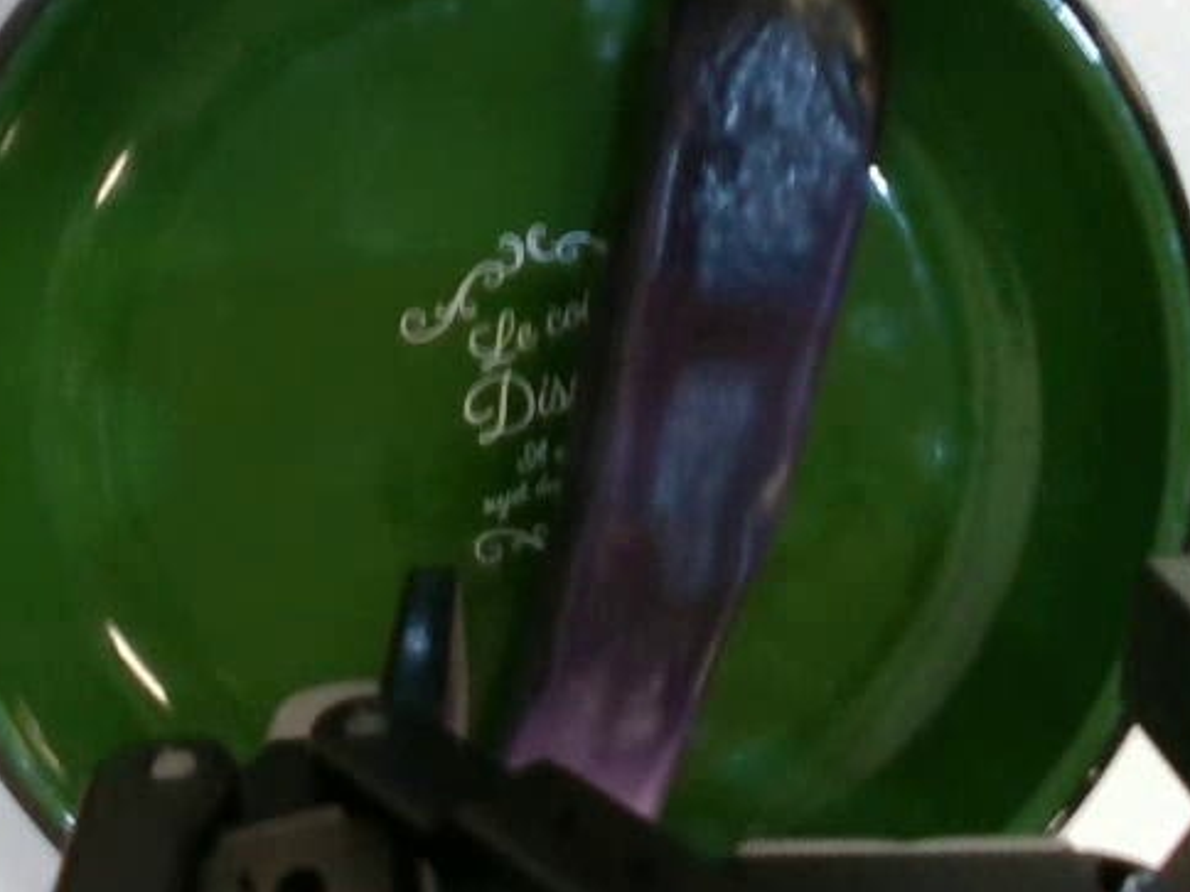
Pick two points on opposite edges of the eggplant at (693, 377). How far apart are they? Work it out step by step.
Physical size ≈ 3.6 cm
Endpoints: (606, 357), (812, 406)
Apparent size = √((812 - 606)² + (406 - 357)²) = 212 px
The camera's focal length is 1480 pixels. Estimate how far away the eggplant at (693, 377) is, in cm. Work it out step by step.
Depth = focal length · physical size / apparent size = 1480 · 3.6 / 212 = 25.1 cm
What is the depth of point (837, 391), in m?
0.284
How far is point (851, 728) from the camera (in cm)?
28.5
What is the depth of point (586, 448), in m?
0.259
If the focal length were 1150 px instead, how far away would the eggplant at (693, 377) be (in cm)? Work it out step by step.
Depth = focal length · physical size / apparent size = 1150 · 3.6 / 212 = 19.5 cm
